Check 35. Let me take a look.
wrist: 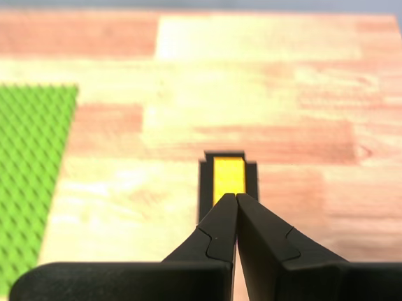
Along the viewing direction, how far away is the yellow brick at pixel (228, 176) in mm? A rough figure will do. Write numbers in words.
Three hundred twenty-seven millimetres
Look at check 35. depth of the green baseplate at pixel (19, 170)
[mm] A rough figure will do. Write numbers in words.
Three hundred forty millimetres
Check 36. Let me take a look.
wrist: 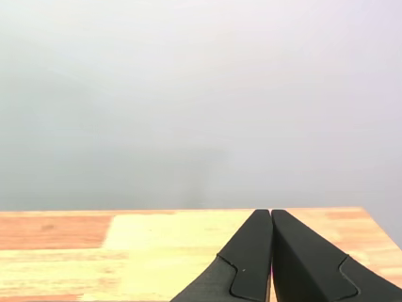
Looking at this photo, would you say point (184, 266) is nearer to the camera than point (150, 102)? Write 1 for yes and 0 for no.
1
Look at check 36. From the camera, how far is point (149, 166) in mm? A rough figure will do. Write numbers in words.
One thousand sixty-one millimetres
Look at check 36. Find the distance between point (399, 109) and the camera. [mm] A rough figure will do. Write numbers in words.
One thousand fifteen millimetres
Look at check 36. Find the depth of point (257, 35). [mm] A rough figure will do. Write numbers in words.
Nine hundred fifty-five millimetres
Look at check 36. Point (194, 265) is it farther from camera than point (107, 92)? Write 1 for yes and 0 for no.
0
